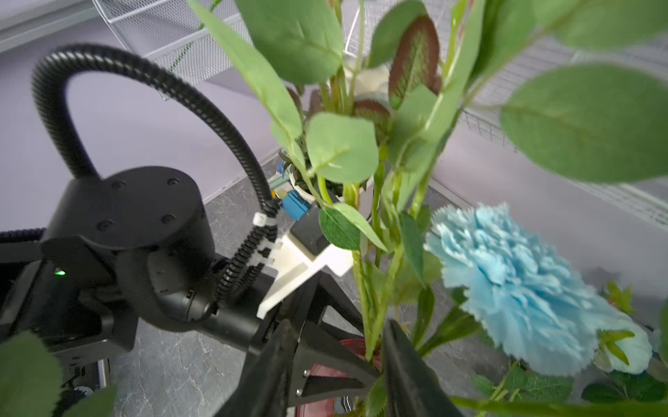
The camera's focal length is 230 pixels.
I need to point straight at the green plant at pixel x=583, y=117. How much left/right, how much up/down?

right: 6.7 centimeters, up: 7.9 centimeters

